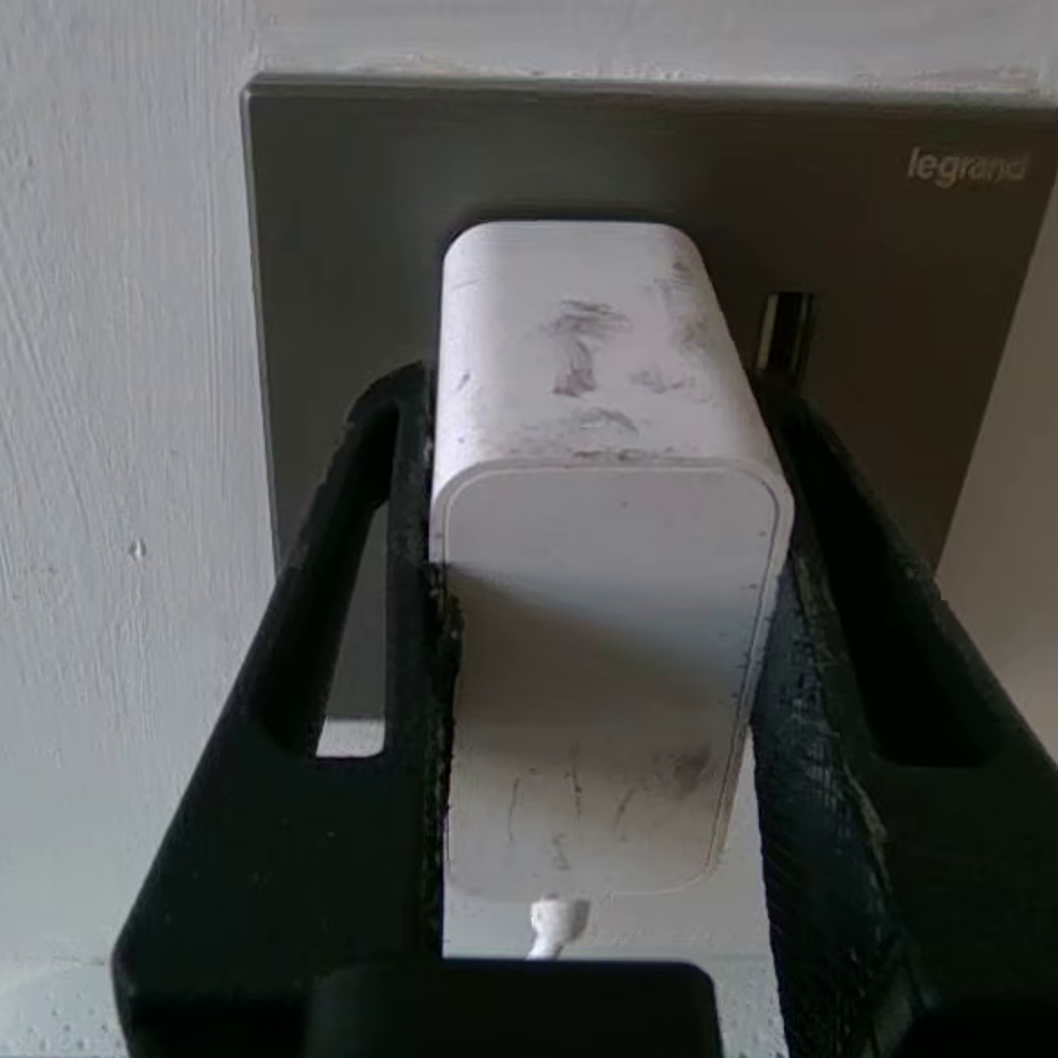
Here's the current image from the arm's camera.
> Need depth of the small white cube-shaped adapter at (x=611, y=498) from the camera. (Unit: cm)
About 9.5 cm from the camera.
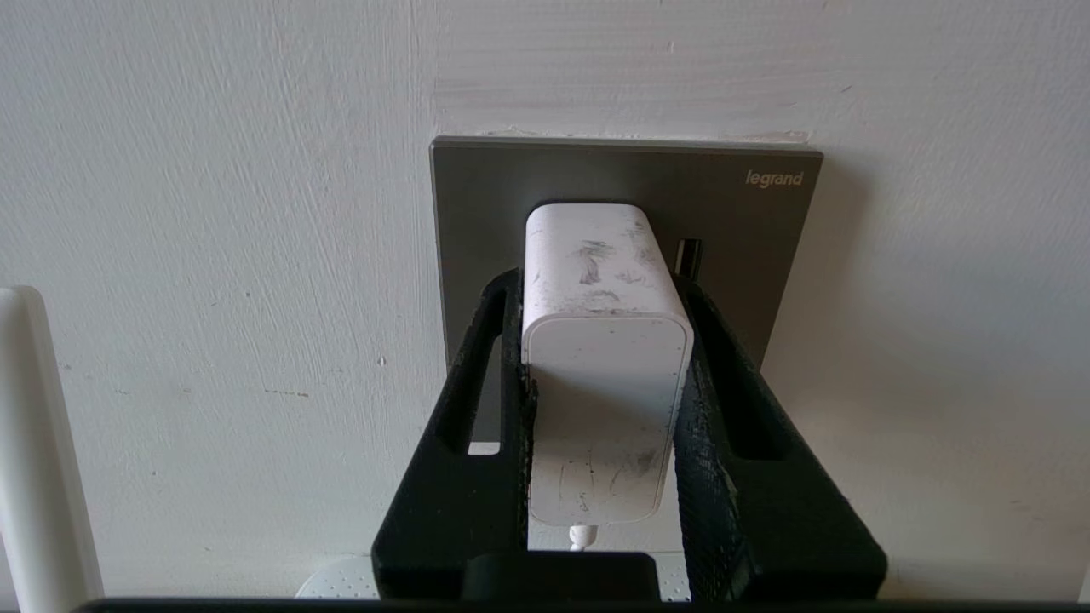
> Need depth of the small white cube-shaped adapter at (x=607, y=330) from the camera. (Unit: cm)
About 9.5 cm from the camera.
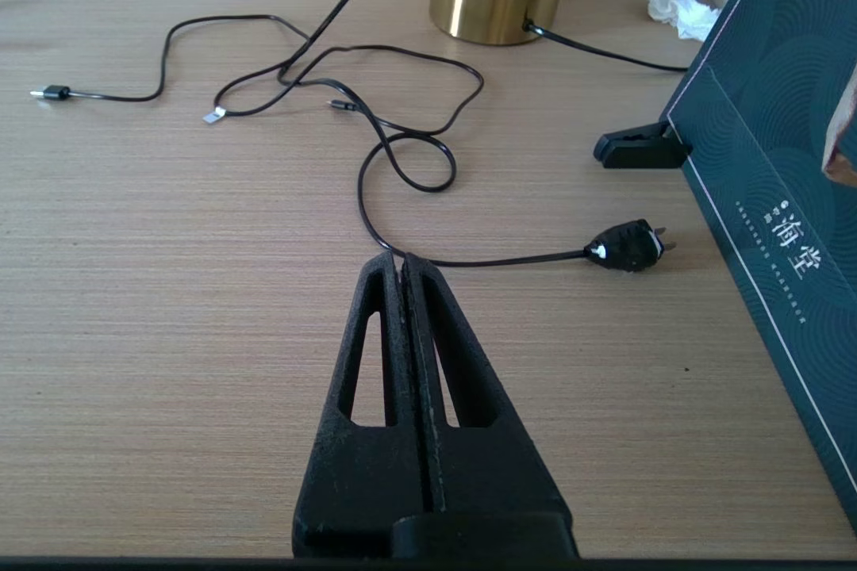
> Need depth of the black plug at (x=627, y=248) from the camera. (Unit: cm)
About 33.3 cm from the camera.
